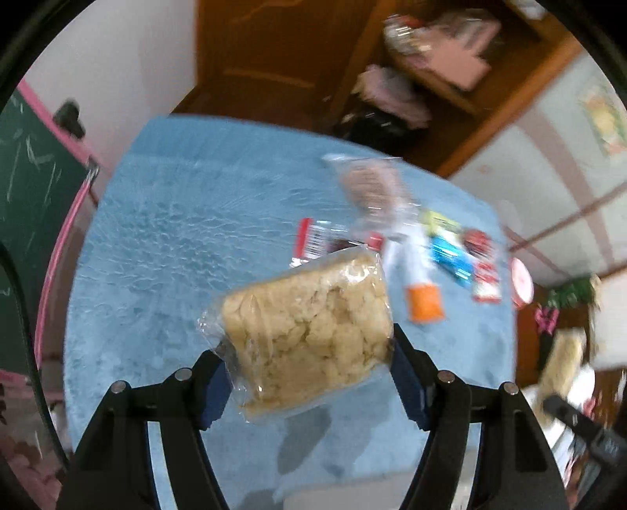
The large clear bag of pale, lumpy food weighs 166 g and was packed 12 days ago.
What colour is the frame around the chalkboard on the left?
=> Pink
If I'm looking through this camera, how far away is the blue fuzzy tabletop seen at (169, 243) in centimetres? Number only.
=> 21.0
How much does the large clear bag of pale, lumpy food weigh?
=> 166 g
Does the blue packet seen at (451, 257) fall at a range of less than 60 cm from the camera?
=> yes
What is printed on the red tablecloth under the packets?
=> The covering under the packets is light blue, not red.
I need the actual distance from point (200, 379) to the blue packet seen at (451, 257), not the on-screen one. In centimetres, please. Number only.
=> 31.2
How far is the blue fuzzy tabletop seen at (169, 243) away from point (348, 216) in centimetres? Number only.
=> 19.7
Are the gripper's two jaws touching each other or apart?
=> Apart
